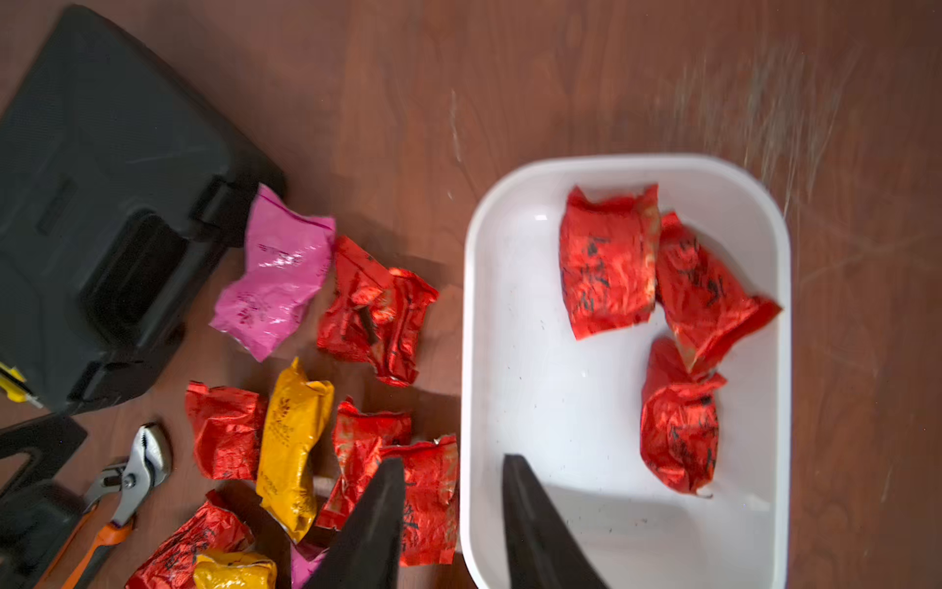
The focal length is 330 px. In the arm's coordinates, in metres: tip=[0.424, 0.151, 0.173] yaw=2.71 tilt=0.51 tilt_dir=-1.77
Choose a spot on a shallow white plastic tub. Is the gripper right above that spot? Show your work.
Shallow white plastic tub: at (551, 391)
Spot straight below the gripper: (485, 371)
Gap right in the picture ≈ 0.048 m
Gap up in the picture ≈ -0.014 m
Picture right, in the arm's axes = (cos(yaw), sin(yaw)) = (cos(2.71), sin(2.71)) = (-0.908, 0.418)
Picture up, in the arm's axes = (-sin(yaw), cos(yaw)) = (-0.418, -0.908)
Move = gap right · picture right + gap up · picture up = 0.048 · (-0.908, 0.418) + (-0.014) · (-0.418, -0.908) = (-0.038, 0.033) m
Target = tip + move = (0.424, 0.151) + (-0.038, 0.033) = (0.386, 0.184) m
Distance to move = √((-0.038)² + 0.033²) = 0.050 m
Lined up (within 0.02 m)? 0.050 ≥ 0.02, so no
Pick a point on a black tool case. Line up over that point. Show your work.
Black tool case: at (132, 176)
Spot straight below the gripper: (485, 371)
Gap right in the picture ≈ -0.243 m
Gap up in the picture ≈ 0.128 m
Picture right, in the arm's axes = (cos(yaw), sin(yaw)) = (cos(2.71), sin(2.71)) = (-0.908, 0.418)
Picture up, in the arm's axes = (-sin(yaw), cos(yaw)) = (-0.418, -0.908)
Move = gap right · picture right + gap up · picture up = -0.243 · (-0.908, 0.418) + 0.128 · (-0.418, -0.908) = (0.167, -0.218) m
Target = tip + move = (0.424, 0.151) + (0.167, -0.218) = (0.591, -0.067) m
Distance to move = √(0.167² + (-0.218)²) = 0.275 m
Lined up already (within 0.02 m)? 0.275 ≥ 0.02, so no
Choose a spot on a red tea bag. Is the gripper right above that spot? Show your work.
Red tea bag: at (678, 406)
Spot straight below the gripper: (485, 371)
Gap right in the picture ≈ 0.124 m
Gap up in the picture ≈ -0.012 m
Picture right, in the arm's axes = (cos(yaw), sin(yaw)) = (cos(2.71), sin(2.71)) = (-0.908, 0.418)
Picture up, in the arm's axes = (-sin(yaw), cos(yaw)) = (-0.418, -0.908)
Move = gap right · picture right + gap up · picture up = 0.124 · (-0.908, 0.418) + (-0.012) · (-0.418, -0.908) = (-0.108, 0.063) m
Target = tip + move = (0.424, 0.151) + (-0.108, 0.063) = (0.316, 0.214) m
Distance to move = √((-0.108)² + 0.063²) = 0.125 m
Lined up (within 0.02 m)? 0.125 ≥ 0.02, so no
